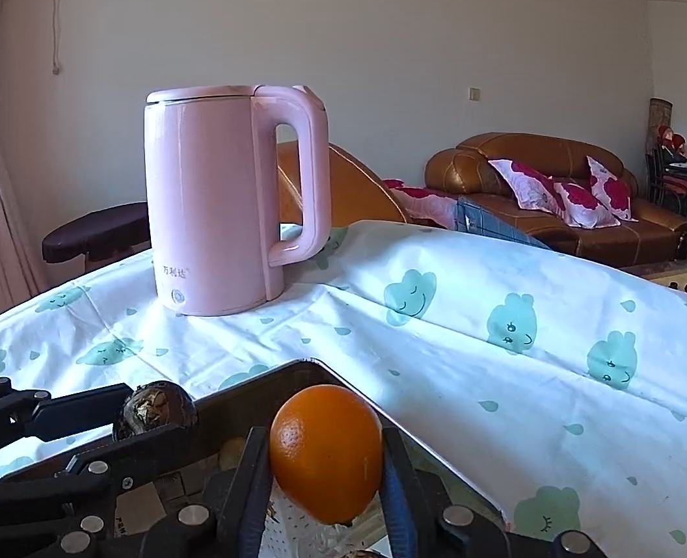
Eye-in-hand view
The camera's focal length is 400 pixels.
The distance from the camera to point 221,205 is 34.2 cm.
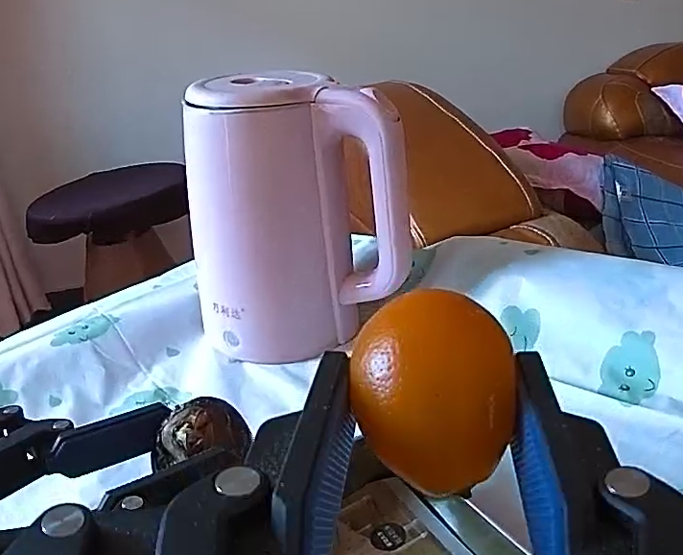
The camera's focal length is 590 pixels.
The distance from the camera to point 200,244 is 47.8 cm.
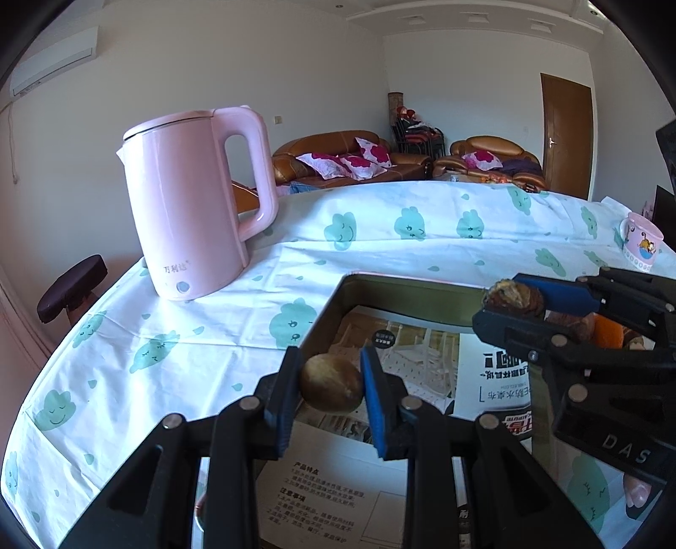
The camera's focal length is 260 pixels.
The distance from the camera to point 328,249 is 33.7 cm.
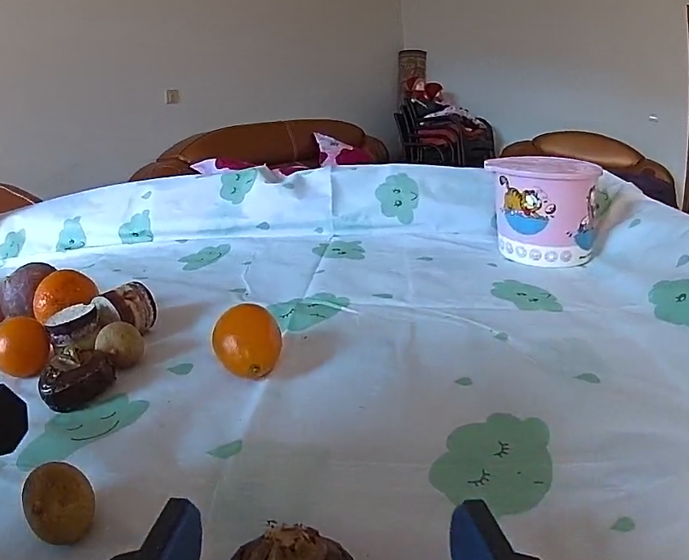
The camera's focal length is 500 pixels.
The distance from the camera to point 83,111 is 236.7 cm.
